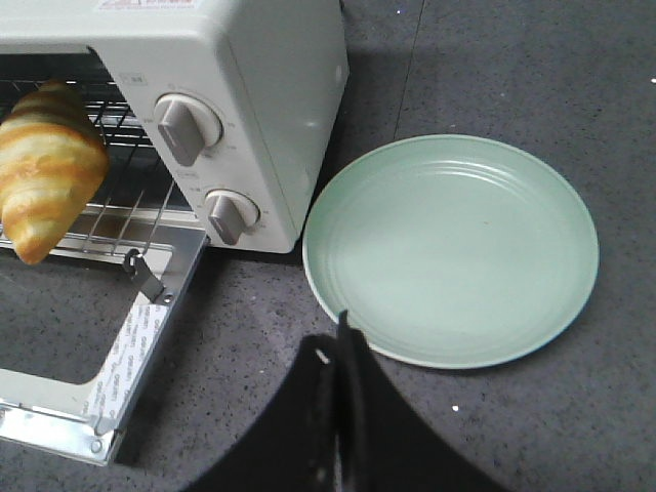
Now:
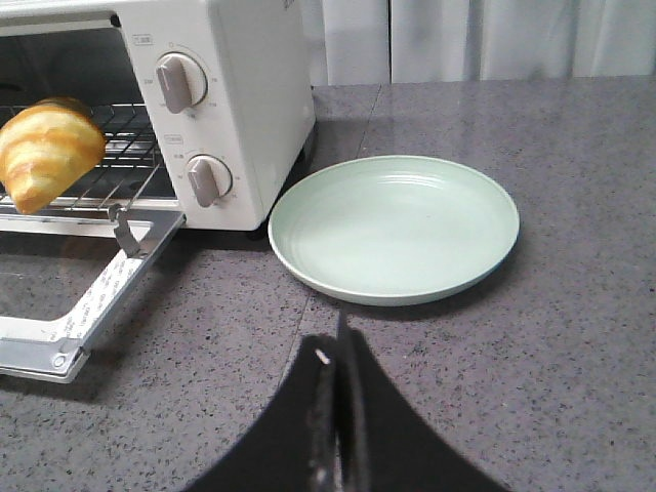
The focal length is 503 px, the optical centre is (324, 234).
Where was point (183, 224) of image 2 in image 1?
[208, 244]
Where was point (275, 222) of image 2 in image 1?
[309, 240]
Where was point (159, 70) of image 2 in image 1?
[160, 126]
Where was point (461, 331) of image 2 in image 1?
[523, 394]
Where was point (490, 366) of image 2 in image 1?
[554, 445]
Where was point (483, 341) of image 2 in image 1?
[547, 410]
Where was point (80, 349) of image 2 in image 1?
[115, 431]
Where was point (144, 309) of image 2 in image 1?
[175, 343]
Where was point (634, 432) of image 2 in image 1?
out of view
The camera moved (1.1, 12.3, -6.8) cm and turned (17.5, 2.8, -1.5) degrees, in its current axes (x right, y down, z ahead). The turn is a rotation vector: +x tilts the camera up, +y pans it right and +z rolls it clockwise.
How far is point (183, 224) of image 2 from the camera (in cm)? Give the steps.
In image 1: (208, 244)
Lens distortion: small
With the camera's turn undone = (208, 244) rotated by (-17.5, -2.8, 1.5) degrees = (172, 401)
Disparity in y = 401 - 224 = 177 px
Pixels from centre = 401 - 234 = 167 px
Depth = (focal length * move down - pixels from centre * move ahead) / disparity = (503 * 12.3 - 167 * (-6.8)) / 177 = (6186.9 - (-1135.6)) / 177 = 7322.5 / 177 = 41.4 cm
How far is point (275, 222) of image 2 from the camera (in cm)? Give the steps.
In image 1: (309, 240)
Lens distortion: small
With the camera's turn undone = (309, 240) rotated by (-17.5, -2.8, 1.5) degrees = (280, 399)
Disparity in y = 399 - 222 = 177 px
Pixels from centre = 399 - 234 = 165 px
Depth = (focal length * move down - pixels from centre * move ahead) / disparity = (503 * 12.3 - 165 * (-6.8)) / 177 = (6186.9 - (-1122)) / 177 = 7308.9 / 177 = 41.3 cm
